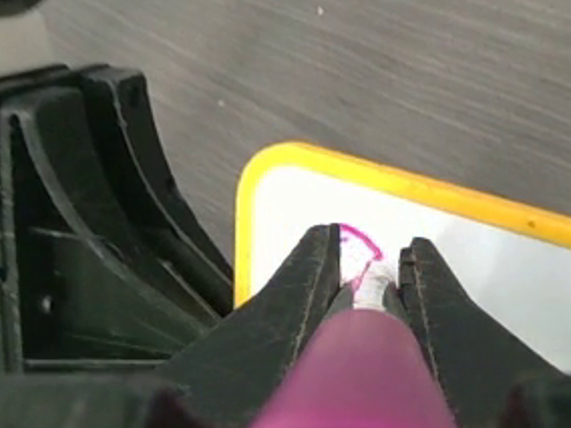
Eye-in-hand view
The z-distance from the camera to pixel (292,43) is 417 millimetres.
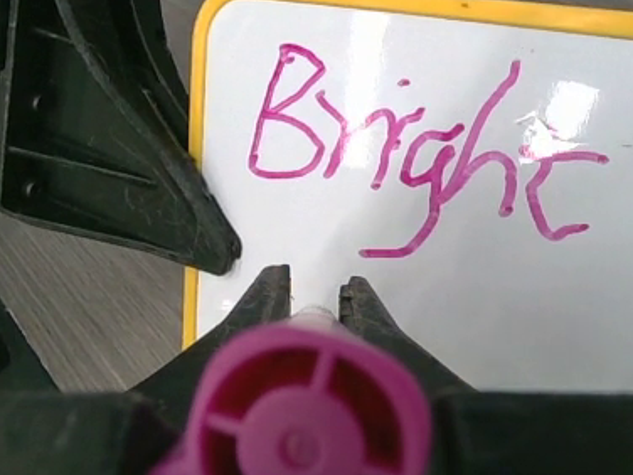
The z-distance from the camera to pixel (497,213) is 164 millimetres.
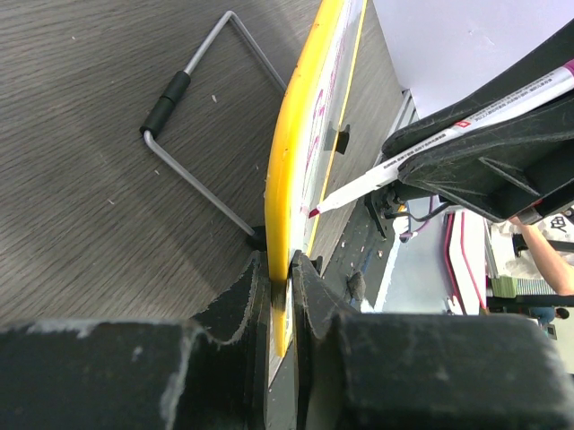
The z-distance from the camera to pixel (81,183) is 174 millimetres.
